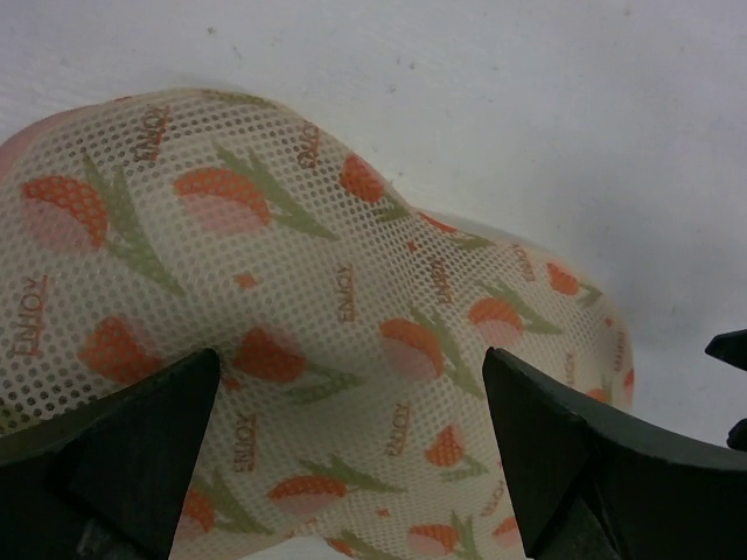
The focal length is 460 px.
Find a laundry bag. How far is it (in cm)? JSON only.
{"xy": [327, 268], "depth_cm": 15.6}
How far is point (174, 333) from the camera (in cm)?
13.5
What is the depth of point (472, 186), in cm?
25.1
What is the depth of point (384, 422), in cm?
16.7
